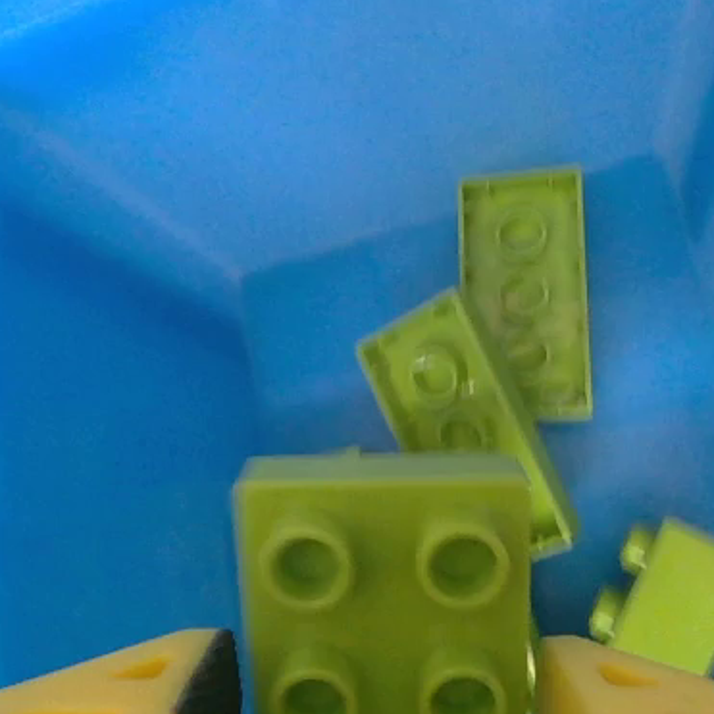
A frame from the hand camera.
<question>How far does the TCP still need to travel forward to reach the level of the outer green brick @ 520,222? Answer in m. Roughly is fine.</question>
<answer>Roughly 0.13 m.</answer>
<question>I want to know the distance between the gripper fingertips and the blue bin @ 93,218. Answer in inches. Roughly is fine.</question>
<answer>Roughly 5 in.</answer>
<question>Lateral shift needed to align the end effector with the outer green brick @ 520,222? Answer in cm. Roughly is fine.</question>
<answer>Right 4 cm.</answer>
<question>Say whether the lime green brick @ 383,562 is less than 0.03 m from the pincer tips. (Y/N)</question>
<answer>Y.</answer>
